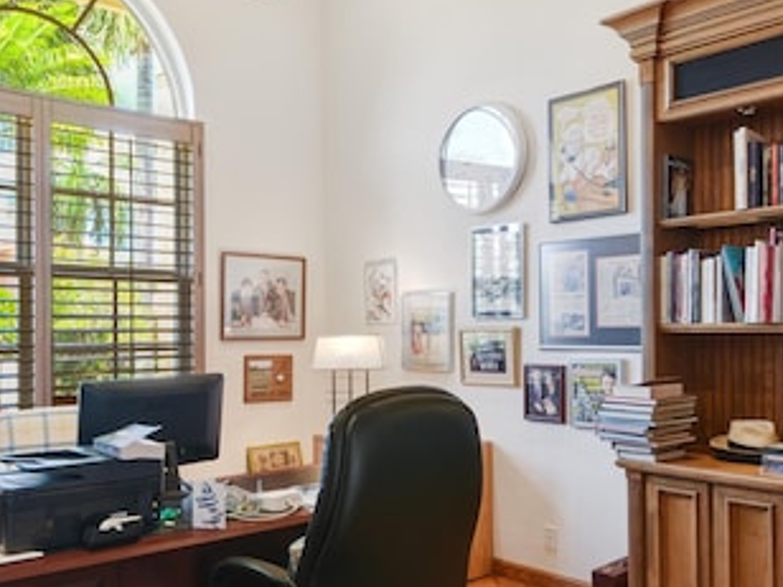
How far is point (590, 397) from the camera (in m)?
3.864
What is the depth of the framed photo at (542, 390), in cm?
407.0
